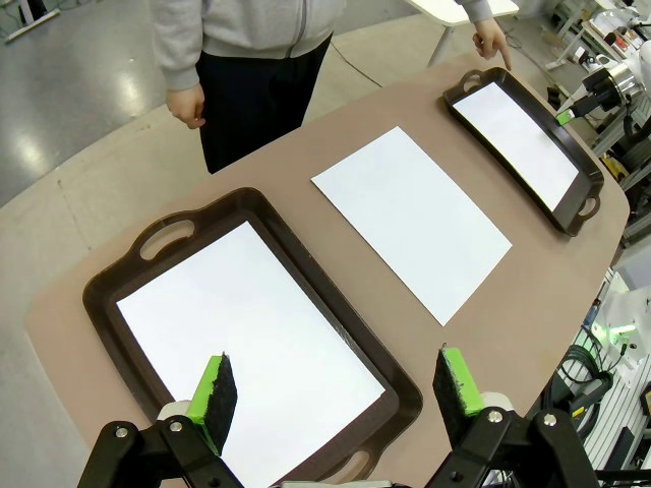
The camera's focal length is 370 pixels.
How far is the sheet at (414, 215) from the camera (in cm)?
60.1
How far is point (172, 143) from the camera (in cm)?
155.5
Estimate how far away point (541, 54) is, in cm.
272.4
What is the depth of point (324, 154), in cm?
58.2
